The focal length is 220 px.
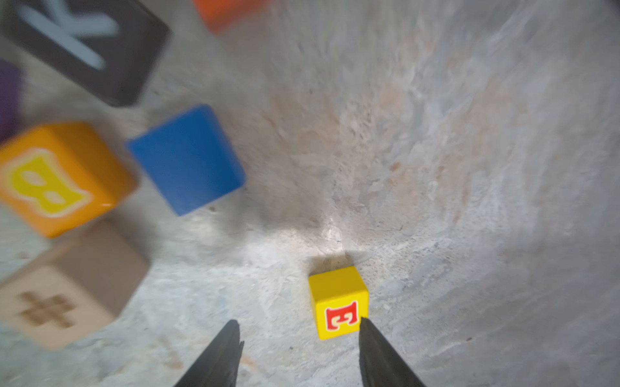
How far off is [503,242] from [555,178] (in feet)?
0.141

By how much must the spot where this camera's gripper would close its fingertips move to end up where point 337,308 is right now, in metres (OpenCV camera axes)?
(0.020, 0.002, 0.019)

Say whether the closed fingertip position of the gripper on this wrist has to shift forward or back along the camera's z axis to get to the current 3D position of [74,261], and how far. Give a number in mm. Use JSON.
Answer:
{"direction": "back", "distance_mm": 18}

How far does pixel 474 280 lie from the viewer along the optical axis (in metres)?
0.149

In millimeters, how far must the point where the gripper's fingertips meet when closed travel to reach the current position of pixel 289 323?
48

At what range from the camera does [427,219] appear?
12.2cm

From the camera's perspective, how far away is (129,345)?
12.5cm

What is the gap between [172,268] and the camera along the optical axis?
0.109m

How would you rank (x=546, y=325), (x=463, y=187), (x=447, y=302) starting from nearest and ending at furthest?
(x=463, y=187)
(x=447, y=302)
(x=546, y=325)

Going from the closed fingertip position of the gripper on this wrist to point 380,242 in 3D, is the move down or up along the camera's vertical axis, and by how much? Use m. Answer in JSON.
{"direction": "up", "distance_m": 0.030}

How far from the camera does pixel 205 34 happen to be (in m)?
0.075

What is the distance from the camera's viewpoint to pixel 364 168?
4.10 inches

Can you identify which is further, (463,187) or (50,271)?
(463,187)

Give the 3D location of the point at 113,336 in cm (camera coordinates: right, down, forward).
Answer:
(-10.5, 7.0, 12.1)

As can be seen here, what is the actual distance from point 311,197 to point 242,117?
45 mm

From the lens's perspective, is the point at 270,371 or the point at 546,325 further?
the point at 546,325

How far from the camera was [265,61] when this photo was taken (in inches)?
3.18

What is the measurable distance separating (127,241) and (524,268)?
24.5 centimetres

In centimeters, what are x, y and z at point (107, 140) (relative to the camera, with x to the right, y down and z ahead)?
(-7.4, -2.3, 8.3)

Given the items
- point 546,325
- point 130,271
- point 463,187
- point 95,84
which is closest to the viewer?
point 95,84

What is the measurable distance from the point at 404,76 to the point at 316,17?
1.64 inches

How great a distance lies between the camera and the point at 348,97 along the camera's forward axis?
0.296ft

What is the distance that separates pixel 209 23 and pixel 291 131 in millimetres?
42

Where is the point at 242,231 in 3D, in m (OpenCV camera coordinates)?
(-0.029, 0.013, 0.107)

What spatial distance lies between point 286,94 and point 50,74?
80 millimetres

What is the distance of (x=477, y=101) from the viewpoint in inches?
3.91
